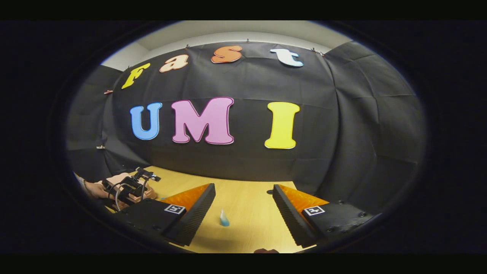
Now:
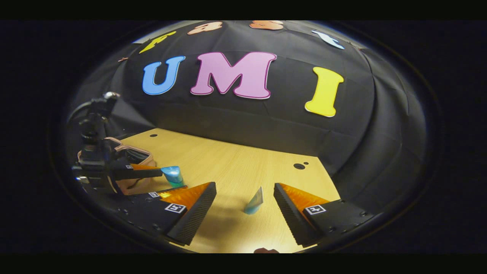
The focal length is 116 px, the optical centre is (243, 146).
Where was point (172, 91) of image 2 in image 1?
[158, 138]
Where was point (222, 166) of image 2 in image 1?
hidden
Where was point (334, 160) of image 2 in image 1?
[311, 180]
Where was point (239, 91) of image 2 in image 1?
[209, 139]
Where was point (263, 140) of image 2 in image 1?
[237, 175]
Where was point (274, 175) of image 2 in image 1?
[244, 203]
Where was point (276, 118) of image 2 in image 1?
[242, 157]
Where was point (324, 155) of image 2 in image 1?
[298, 178]
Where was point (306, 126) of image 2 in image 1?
[271, 159]
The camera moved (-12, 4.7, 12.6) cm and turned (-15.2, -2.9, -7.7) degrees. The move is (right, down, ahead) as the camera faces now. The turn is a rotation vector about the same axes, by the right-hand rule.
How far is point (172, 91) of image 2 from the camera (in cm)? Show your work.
In image 1: (158, 138)
Lens distortion: too large to triangulate
Depth by eye ~ 47.5 cm
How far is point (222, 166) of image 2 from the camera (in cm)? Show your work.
In image 1: hidden, so can't triangulate
Depth by eye ~ 42.5 cm
